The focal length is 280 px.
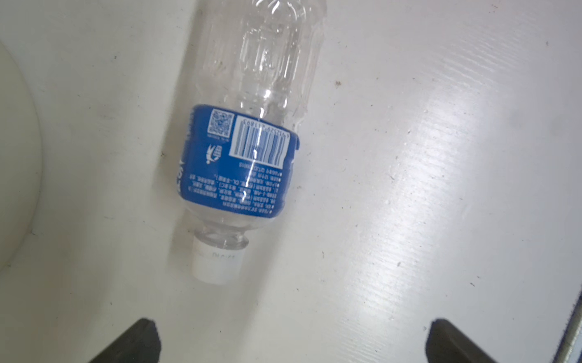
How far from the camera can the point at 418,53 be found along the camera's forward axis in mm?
191

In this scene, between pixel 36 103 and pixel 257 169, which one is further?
pixel 36 103

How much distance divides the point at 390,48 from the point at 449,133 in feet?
0.229

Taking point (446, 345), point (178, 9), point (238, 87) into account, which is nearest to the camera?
point (446, 345)

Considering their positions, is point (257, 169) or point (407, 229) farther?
point (407, 229)

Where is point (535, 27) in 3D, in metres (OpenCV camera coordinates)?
(0.171, -0.101, 0.190)

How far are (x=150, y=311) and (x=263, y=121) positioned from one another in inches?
6.30

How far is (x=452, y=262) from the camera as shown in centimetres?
20.1

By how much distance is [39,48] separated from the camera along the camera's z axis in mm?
190

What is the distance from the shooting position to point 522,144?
7.70 inches

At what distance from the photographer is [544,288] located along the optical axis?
0.202 meters

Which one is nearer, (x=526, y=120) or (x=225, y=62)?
(x=225, y=62)

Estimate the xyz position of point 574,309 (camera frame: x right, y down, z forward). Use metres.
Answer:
(0.211, 0.089, 0.204)

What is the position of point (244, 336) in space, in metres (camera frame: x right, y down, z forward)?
(-0.034, 0.106, 0.203)

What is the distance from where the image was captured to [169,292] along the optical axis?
0.201m

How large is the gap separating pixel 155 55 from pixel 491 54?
234 millimetres

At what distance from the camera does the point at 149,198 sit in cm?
19.7

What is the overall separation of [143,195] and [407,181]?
188 mm

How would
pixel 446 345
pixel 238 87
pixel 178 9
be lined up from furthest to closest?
pixel 178 9, pixel 238 87, pixel 446 345

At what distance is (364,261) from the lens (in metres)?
0.200

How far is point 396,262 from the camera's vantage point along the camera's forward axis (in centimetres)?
20.0

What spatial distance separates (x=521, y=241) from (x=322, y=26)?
0.204 meters

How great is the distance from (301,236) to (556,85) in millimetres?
208
